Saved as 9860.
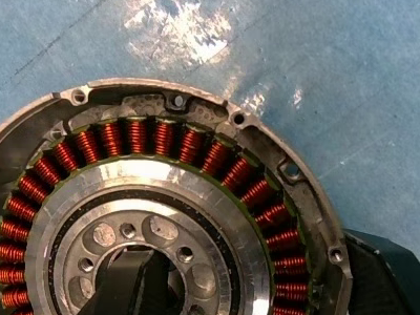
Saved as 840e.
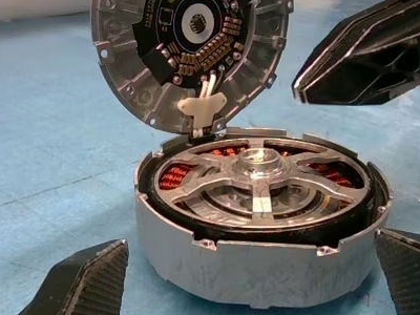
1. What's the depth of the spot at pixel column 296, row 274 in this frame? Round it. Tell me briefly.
Looks like 12cm.
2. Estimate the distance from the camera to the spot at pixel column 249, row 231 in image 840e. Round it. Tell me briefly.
Close to 12cm.
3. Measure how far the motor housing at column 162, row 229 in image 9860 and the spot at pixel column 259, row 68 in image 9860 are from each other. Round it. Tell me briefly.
Close to 5cm.
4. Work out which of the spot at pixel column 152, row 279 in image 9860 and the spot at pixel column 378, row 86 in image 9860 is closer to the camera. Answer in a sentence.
The spot at pixel column 152, row 279 in image 9860 is in front.
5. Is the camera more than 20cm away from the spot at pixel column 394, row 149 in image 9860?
No.
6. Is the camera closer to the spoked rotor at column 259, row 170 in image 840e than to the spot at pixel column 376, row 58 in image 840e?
No.
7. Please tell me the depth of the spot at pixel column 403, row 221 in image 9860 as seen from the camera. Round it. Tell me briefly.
11cm or so.
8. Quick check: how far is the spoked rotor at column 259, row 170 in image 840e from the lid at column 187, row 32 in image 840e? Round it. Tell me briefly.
6cm
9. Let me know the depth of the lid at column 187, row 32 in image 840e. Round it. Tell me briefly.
Maybe 17cm.
